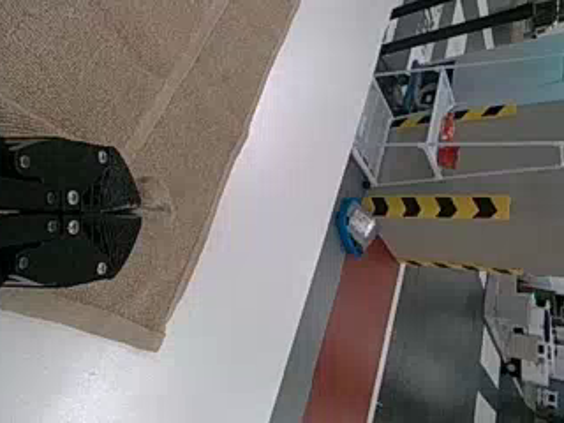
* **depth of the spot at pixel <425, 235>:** 8.0 feet
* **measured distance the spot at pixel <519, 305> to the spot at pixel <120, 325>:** 23.3 feet
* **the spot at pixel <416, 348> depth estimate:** 10.9 feet
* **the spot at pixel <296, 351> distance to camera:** 6.1 feet
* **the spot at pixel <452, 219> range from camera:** 7.1 feet
